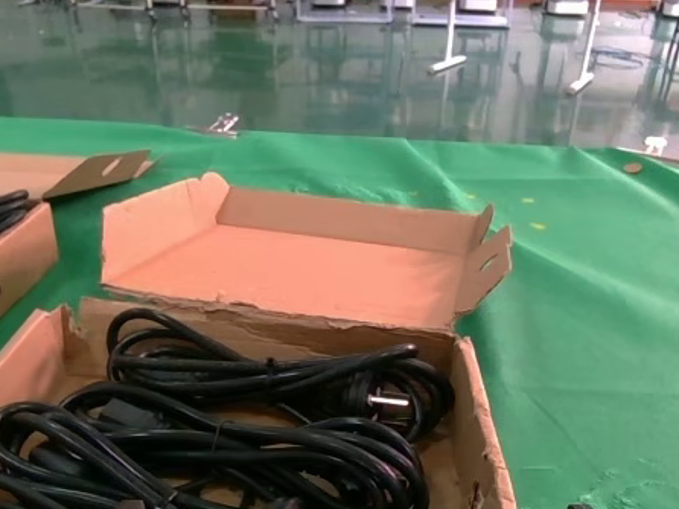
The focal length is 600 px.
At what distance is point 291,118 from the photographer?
2886 mm

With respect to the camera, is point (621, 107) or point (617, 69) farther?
point (617, 69)

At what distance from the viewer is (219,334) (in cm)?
36.0

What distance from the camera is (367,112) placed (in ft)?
9.686

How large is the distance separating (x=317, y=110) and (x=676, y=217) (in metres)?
2.541

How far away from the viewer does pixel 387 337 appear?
0.339 meters

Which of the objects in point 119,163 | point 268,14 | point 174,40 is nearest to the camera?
point 119,163

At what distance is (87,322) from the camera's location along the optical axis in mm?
364

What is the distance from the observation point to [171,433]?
292 millimetres

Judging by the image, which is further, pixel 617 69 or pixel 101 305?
pixel 617 69

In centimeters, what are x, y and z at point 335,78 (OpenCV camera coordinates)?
(-2.2, -98.7, 338.4)

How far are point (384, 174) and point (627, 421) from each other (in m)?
0.360

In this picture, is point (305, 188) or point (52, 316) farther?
point (305, 188)

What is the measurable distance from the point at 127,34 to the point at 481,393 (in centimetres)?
451.0

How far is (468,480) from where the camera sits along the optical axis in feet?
0.929

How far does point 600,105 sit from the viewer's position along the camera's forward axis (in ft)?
10.052

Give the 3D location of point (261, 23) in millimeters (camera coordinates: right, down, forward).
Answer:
(-581, -1707, 4460)

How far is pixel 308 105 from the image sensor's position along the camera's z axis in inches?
119.27

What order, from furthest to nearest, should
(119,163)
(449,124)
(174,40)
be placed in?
(174,40) → (449,124) → (119,163)

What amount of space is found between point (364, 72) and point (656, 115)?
1.564 meters

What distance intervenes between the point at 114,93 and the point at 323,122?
1180 mm

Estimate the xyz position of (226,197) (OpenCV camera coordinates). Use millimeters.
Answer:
(-104, -52, 552)

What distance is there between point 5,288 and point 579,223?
474 mm
